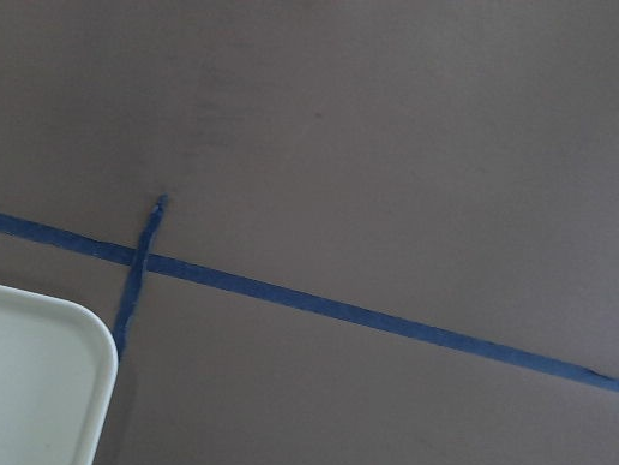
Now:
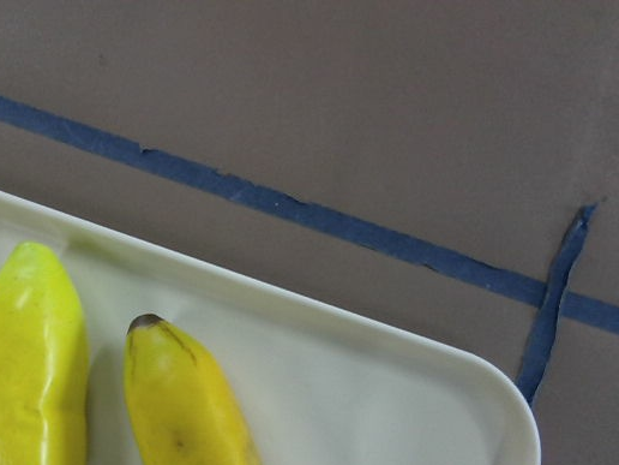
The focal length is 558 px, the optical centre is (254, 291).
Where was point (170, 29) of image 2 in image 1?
out of view
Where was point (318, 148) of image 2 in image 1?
out of view
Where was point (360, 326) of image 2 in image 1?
[0, 289]
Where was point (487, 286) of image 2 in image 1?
[94, 254]
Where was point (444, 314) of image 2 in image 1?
[65, 275]
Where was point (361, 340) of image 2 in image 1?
[3, 299]
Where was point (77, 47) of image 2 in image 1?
out of view
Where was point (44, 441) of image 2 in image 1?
out of view
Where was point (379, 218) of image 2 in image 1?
[15, 212]
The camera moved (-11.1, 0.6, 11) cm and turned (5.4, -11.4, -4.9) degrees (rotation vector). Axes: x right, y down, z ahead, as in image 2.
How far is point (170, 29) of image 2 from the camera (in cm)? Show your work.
In image 1: out of view, so can't triangulate
Depth by eye ~ 22.5 cm
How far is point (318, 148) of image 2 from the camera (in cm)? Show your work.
In image 1: out of view, so can't triangulate
Depth by eye ~ 21.6 cm
